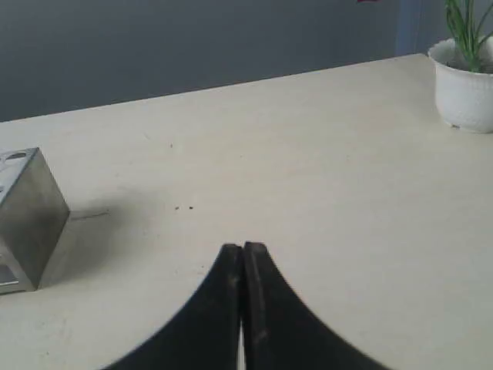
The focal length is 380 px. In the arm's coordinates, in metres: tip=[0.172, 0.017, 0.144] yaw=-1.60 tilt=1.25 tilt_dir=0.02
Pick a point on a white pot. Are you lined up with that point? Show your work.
White pot: pixel (464, 92)
Where the gripper would land if it went straight down: below the image
Offset right in the image: about 0.230 m
Offset up in the image: about 0.312 m
Image right, in the arm's axes = (cos(yaw), sin(yaw)) = (cos(-1.60), sin(-1.60)) = (-0.029, -1.000)
Image up, in the arm's axes = (-sin(yaw), cos(yaw)) = (1.000, -0.029)
Move = offset right * image right + offset up * image up = 0.230 * (-0.029, -1.000) + 0.312 * (1.000, -0.029) = (0.305, -0.239) m
Goal = tip + move = (0.172, 0.017) + (0.305, -0.239) = (0.477, -0.222) m
Distance to move = sqrt(0.305^2 + (-0.239)^2) = 0.387 m
Lined up (within 0.02 m)? 0.387 >= 0.02, so no
